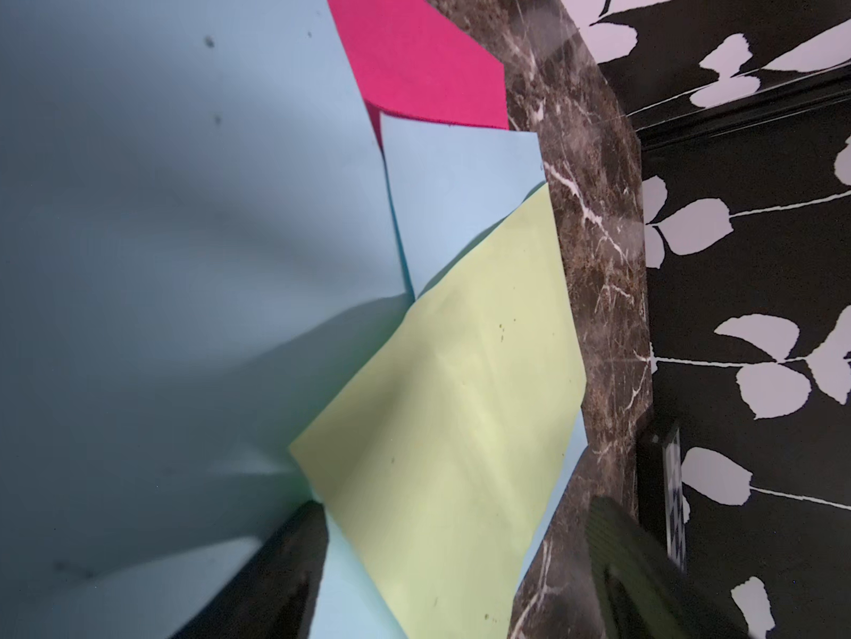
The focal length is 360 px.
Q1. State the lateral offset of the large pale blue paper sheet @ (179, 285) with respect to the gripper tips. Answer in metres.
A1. left by 0.058 meters

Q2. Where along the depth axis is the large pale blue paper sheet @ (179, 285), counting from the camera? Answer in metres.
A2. 0.075 meters

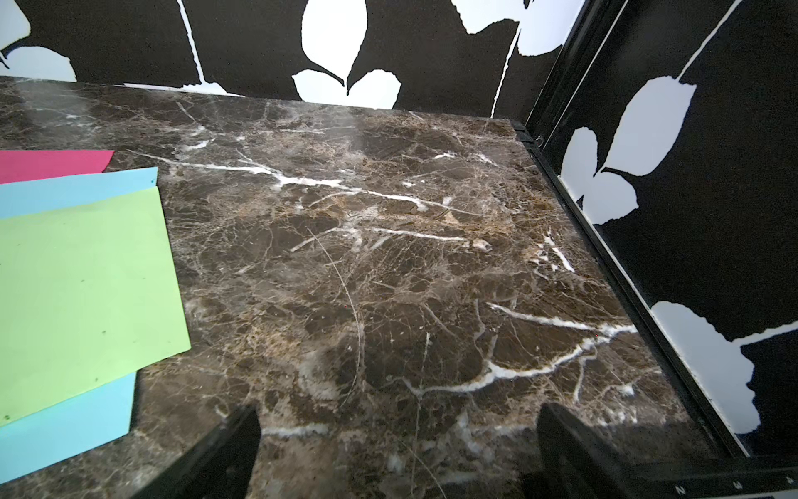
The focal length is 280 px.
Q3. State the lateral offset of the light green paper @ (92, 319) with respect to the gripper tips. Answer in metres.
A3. left by 0.184 meters

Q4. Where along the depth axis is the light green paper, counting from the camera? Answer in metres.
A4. 0.169 meters

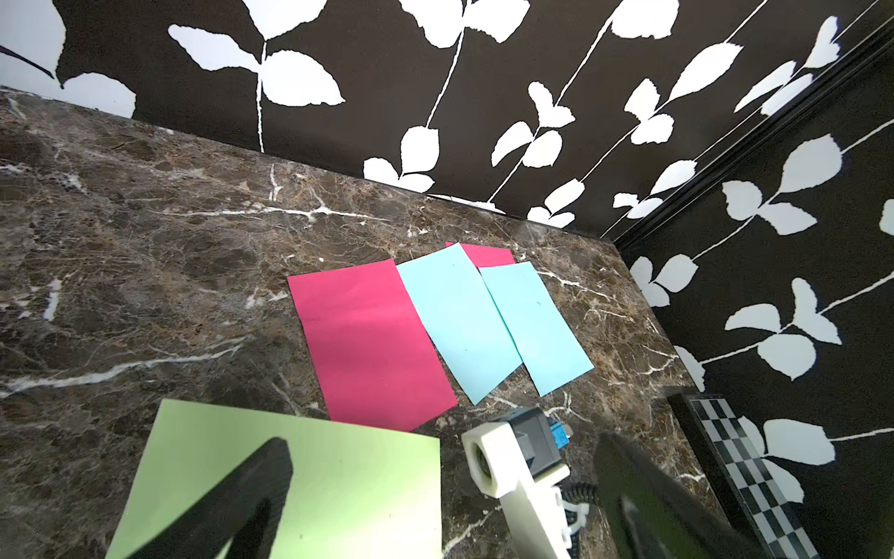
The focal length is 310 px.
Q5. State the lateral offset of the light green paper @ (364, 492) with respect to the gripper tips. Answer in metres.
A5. left by 0.036 meters

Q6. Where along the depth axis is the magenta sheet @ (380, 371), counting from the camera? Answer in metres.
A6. 0.367 meters

